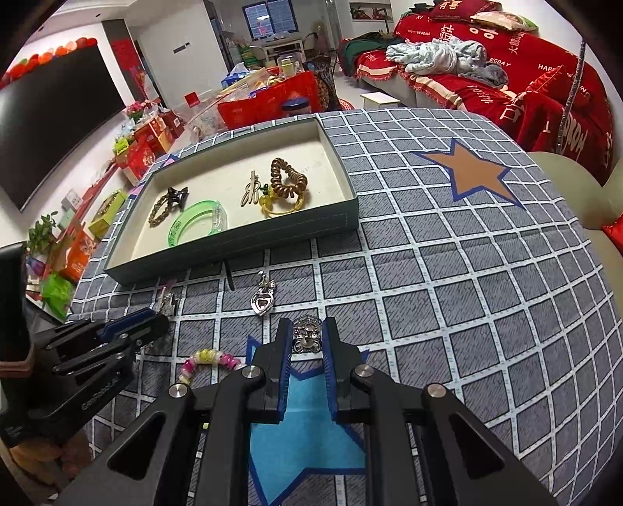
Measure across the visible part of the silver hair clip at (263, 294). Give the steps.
Real size ≈ 3.0 cm
Edge pixels: (258, 314), (268, 279)
Size in pixels = √((268 − 258)² + (314 − 279)²) = 36 px
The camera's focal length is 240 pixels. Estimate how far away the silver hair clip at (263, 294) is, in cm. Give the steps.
Depth = focal length × real size ÷ size in pixels = 240 × 3.0 ÷ 36 = 20.0 cm
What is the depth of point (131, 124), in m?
1.832
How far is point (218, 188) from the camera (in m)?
0.297
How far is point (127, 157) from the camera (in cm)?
154.3
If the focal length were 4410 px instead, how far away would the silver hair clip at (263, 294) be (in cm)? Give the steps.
Depth = focal length × real size ÷ size in pixels = 4410 × 3.0 ÷ 36 = 367.5 cm
